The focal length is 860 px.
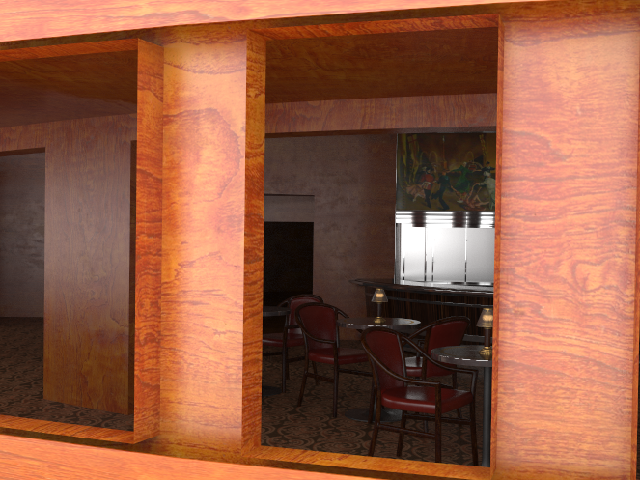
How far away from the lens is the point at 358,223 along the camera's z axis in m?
14.5

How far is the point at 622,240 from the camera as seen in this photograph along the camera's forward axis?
266cm

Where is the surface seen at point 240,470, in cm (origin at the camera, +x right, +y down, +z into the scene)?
(-26, 77, 284)

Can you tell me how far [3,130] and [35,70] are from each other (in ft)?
9.54

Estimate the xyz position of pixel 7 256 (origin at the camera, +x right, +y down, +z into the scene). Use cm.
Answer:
(-496, 26, 1374)

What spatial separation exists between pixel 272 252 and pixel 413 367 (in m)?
21.6

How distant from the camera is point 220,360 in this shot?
10.2 ft

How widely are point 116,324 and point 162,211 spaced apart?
353cm

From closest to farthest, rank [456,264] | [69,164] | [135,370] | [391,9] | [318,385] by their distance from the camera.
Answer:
[391,9]
[135,370]
[69,164]
[318,385]
[456,264]

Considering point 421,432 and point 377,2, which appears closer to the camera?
point 377,2

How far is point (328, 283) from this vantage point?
573 inches

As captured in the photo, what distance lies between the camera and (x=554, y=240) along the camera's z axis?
8.92ft

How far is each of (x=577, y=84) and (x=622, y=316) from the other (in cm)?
74

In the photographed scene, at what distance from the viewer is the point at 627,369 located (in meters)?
2.65

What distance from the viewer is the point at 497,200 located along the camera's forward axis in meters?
2.67

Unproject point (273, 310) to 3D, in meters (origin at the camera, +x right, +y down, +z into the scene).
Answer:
(-0.39, 0.60, 7.32)

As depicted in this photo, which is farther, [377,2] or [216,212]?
[216,212]

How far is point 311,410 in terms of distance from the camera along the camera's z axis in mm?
6649

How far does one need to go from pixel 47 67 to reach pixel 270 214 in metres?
10.5

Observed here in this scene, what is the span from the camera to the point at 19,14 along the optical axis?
3.20 meters

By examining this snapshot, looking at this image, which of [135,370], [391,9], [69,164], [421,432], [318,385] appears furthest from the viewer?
[318,385]

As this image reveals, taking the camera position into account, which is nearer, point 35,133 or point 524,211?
point 524,211

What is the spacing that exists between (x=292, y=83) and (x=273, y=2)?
7.30 feet
